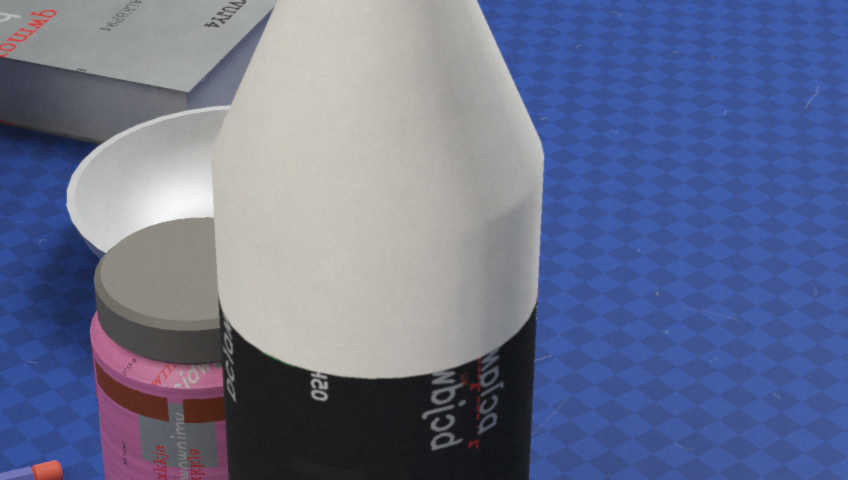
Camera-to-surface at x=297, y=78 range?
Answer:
It's about 420 mm away.
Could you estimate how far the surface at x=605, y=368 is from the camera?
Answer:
697 mm.
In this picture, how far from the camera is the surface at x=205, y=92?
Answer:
Looks like 819 mm.
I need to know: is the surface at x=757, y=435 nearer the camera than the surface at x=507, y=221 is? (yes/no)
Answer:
No
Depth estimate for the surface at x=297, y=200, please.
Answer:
Roughly 422 mm from the viewpoint.
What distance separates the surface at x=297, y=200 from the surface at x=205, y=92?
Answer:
That's roughly 405 mm.
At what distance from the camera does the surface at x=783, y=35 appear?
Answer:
919 mm, roughly.
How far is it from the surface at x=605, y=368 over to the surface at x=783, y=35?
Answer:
Best guess: 283 mm.
